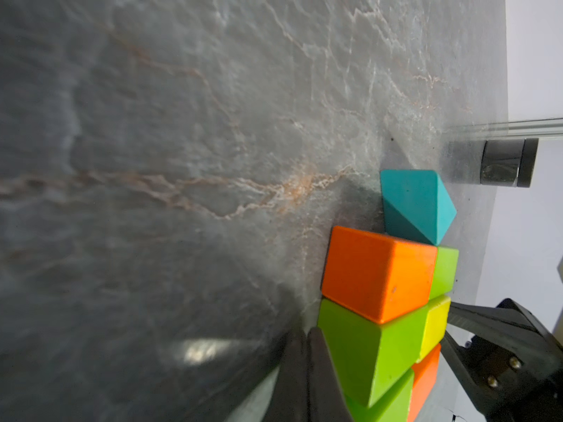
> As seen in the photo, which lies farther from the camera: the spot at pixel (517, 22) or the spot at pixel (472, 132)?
the spot at pixel (517, 22)
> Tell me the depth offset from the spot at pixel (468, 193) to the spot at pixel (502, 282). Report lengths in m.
0.223 metres
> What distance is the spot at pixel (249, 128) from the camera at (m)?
0.072 metres
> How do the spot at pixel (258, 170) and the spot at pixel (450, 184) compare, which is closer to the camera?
the spot at pixel (258, 170)
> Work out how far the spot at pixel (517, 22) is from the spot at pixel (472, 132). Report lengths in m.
0.251 metres
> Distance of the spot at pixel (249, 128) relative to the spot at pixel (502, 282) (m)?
0.730 metres
